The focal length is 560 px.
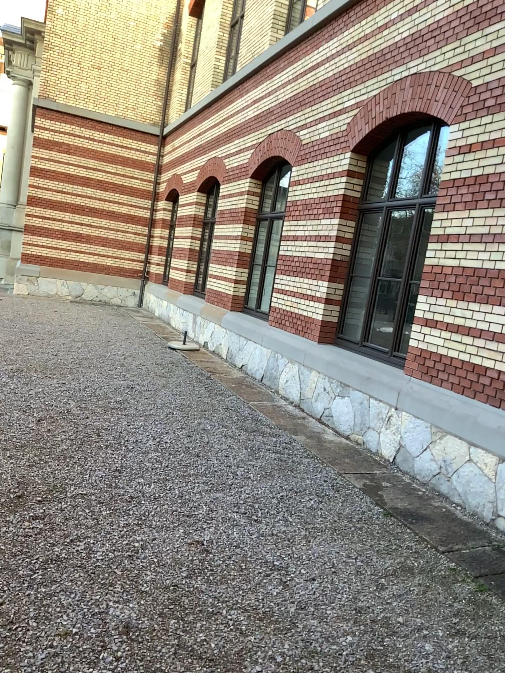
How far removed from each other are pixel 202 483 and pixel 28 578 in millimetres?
1615

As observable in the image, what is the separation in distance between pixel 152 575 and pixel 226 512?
3.00 feet

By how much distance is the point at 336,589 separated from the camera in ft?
9.77

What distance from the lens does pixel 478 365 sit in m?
4.45

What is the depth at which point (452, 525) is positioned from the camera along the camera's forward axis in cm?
396

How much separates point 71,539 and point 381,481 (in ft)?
8.55

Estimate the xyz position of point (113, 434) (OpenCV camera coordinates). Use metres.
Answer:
(-1.23, 0.93, 4.93)

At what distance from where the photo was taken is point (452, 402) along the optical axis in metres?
4.66

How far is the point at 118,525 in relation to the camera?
131 inches

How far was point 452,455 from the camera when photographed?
455cm

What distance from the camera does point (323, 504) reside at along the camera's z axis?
13.3 feet

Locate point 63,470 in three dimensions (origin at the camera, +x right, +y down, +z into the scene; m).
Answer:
(-1.36, 1.02, 4.02)

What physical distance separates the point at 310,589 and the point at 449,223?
337 cm

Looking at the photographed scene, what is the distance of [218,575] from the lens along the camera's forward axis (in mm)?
2949

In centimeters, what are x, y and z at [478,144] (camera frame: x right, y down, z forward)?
(192, -156, 470)

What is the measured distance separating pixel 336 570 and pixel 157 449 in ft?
6.74

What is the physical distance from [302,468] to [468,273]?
2.15m

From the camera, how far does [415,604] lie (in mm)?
2939
